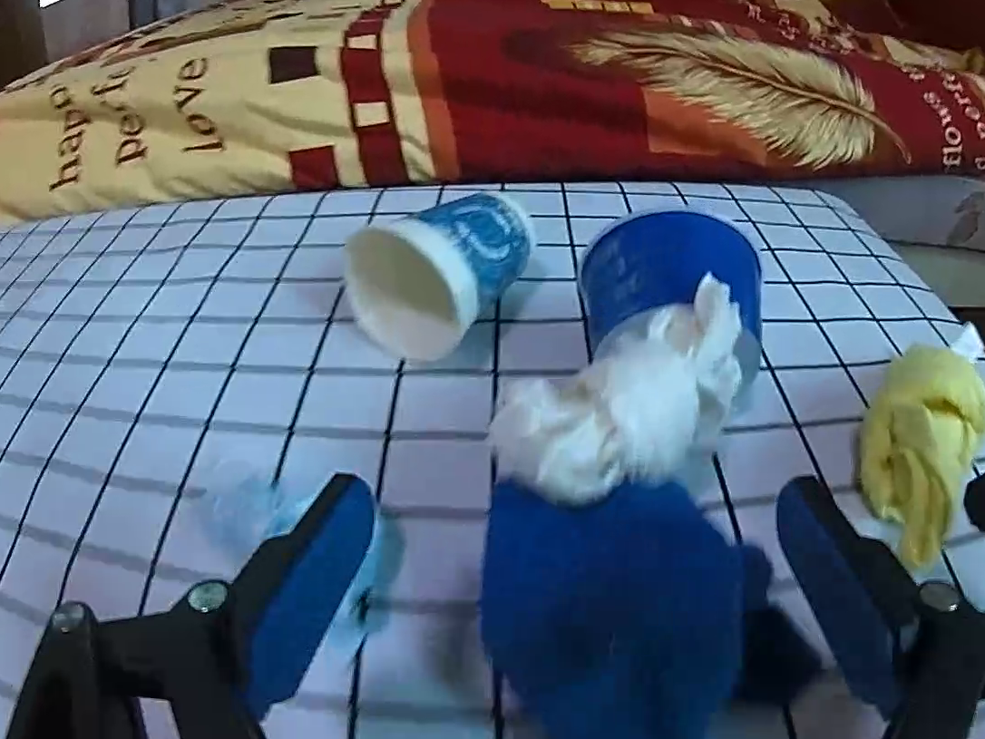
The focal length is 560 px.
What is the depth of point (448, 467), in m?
0.213
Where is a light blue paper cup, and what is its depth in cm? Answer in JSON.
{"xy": [422, 274], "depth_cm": 23.5}
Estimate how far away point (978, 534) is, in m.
0.185
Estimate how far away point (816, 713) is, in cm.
13.6
